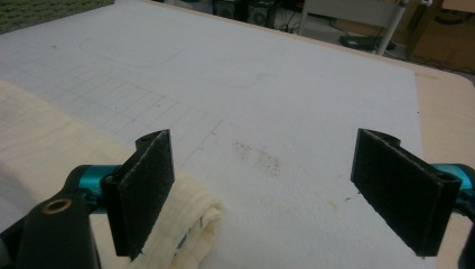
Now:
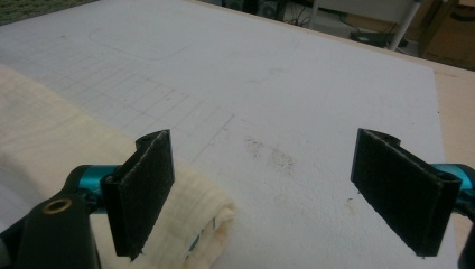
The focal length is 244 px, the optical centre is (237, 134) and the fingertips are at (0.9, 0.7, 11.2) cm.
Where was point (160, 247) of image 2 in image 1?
[150, 246]
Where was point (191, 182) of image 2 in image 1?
[179, 184]
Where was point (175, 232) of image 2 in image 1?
[164, 232]
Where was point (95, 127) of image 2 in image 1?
[87, 134]
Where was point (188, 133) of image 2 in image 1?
[178, 138]
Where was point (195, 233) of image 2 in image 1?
[183, 232]
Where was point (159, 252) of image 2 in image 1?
[149, 251]
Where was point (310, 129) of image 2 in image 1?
[296, 131]
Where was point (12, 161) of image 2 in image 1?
[5, 169]
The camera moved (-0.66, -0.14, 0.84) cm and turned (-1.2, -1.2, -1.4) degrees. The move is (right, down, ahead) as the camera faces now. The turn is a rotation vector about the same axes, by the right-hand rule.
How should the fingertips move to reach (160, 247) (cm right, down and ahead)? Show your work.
Same point in image 1: (150, 246)
Lens distortion: small, but the point shifts too little to triangulate reliably
Depth by eye ~ 13.4 cm
Right of the camera = (x - centre x) * depth / focal length = (160 - 237) * 13.4 / 244 = -4.2 cm
Down from the camera = (y - centre y) * depth / focal length = (247 - 134) * 13.4 / 244 = 6.2 cm
From the fingertips = (right, down, depth) - fingertips = (-4.2, 6.2, 13.4) - (0.9, 0.7, 11.2) = (-5.1, 5.5, 2.2) cm
Is that point where the fingertips would close? no
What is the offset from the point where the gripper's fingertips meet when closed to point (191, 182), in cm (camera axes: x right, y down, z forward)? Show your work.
Same point in image 1: (179, 184)
Lens distortion: small
With the camera's turn undone = (179, 184) rotated by (1.2, 1.2, 1.4) degrees = (183, 177)
Disparity in x = 183 - 191 = -8 px, too small to triangulate
Depth by eye ~ 15.8 cm
Right of the camera = (x - centre x) * depth / focal length = (191 - 237) * 15.8 / 244 = -3.0 cm
Down from the camera = (y - centre y) * depth / focal length = (182 - 134) * 15.8 / 244 = 3.1 cm
From the fingertips = (right, down, depth) - fingertips = (-3.0, 3.1, 15.8) - (0.9, 0.7, 11.2) = (-3.9, 2.4, 4.6) cm
Is that point where the fingertips would close? no
